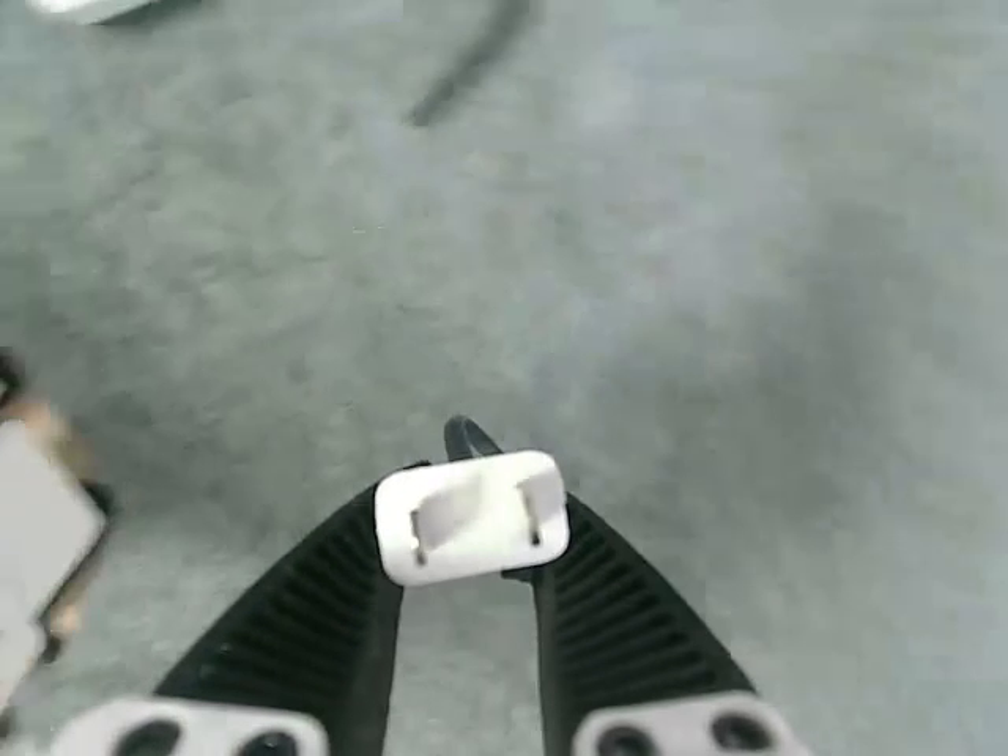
**What is the real-world size of the white two-prong plug located at (484, 515) at its longest (meters)?**
approx. 0.028m

**need width of the white two-prong plug located at (484, 515)
[meters]**
approx. 0.017m

**Checking: how far is the white two-prong plug located at (484, 515) from my camera right now (meters)?**
approx. 0.107m

